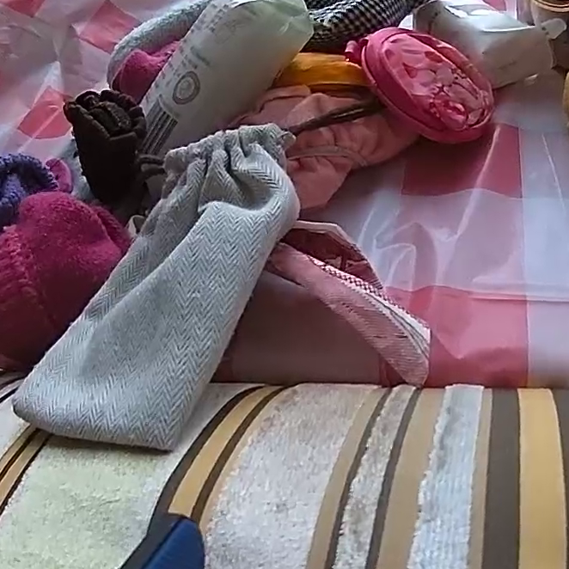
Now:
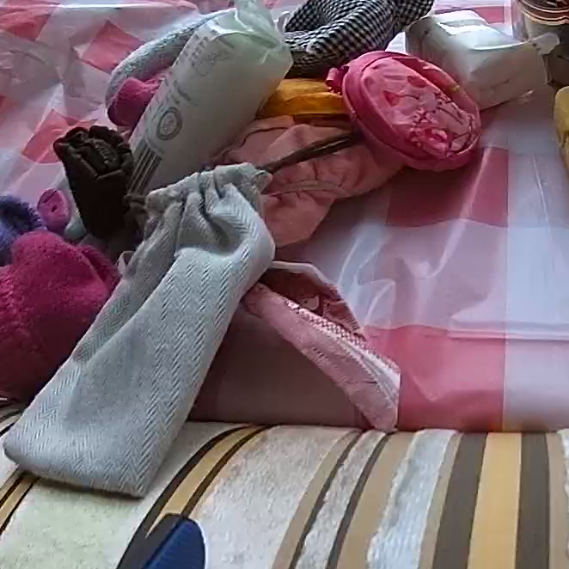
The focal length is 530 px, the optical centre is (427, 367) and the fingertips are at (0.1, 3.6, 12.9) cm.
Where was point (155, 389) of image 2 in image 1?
[185, 339]
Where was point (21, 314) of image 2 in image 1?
[28, 272]
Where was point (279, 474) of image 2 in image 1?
[316, 422]
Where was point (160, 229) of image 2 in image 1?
[181, 186]
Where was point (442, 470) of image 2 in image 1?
[481, 418]
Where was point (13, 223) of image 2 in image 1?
[26, 182]
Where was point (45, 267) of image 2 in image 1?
[55, 225]
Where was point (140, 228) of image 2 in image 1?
[154, 189]
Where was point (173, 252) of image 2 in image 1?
[197, 207]
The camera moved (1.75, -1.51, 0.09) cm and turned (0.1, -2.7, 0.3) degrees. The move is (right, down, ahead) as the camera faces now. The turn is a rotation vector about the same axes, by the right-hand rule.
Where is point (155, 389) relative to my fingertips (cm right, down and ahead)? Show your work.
Match in image 1: (185, 339)
Lens distortion: too large to triangulate
Estimated depth ~ 14.3 cm
Right of the camera ~ -8.1 cm
Down from the camera ~ 0.7 cm
From the fingertips = (right, down, depth) - fingertips = (-8.1, 0.7, 14.3) - (0.1, 3.6, 12.9) = (-8.2, -2.9, 1.4) cm
Would closing now pinch that exact spot? no
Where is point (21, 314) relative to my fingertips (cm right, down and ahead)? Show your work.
Match in image 1: (28, 272)
Lens distortion: too large to triangulate
Estimated depth ~ 17.2 cm
Right of the camera ~ -17.0 cm
Down from the camera ~ -2.2 cm
From the fingertips = (right, down, depth) - fingertips = (-17.0, -2.2, 17.2) - (0.1, 3.6, 12.9) = (-17.1, -5.8, 4.3) cm
Would closing now pinch that exact spot? no
